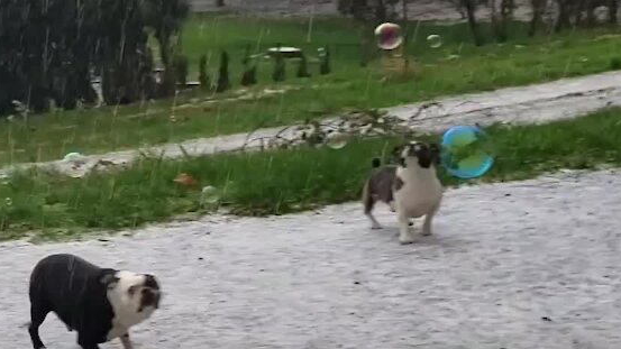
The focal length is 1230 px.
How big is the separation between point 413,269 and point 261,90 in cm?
2260

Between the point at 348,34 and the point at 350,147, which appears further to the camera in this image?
the point at 348,34

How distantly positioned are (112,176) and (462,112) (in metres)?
6.97

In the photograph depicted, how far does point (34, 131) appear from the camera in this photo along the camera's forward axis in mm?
28033

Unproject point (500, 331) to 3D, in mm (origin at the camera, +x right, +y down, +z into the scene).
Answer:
(907, 760, 6044)

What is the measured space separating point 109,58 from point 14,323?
103 ft

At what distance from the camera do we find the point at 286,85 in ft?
96.2

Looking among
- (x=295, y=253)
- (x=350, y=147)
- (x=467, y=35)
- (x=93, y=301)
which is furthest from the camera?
(x=467, y=35)

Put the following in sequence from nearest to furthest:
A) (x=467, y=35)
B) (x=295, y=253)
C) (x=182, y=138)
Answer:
(x=295, y=253), (x=182, y=138), (x=467, y=35)

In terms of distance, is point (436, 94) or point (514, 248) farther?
point (436, 94)

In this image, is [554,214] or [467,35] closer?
[554,214]

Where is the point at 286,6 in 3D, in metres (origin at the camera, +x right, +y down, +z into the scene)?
(-1.11, -7.58, 56.49)

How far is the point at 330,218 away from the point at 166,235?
1.21 metres

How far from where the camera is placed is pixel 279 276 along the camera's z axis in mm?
7088

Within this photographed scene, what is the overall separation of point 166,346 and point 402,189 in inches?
91.7

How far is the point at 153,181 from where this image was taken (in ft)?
35.3

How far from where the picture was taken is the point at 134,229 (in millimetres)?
9112

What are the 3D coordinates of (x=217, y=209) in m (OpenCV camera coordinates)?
(-0.73, 0.27, 9.71)

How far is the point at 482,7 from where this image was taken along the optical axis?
49.7 m

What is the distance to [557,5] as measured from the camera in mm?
42315

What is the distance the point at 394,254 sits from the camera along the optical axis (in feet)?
24.7

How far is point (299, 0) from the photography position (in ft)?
189

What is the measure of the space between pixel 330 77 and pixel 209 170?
1698 cm
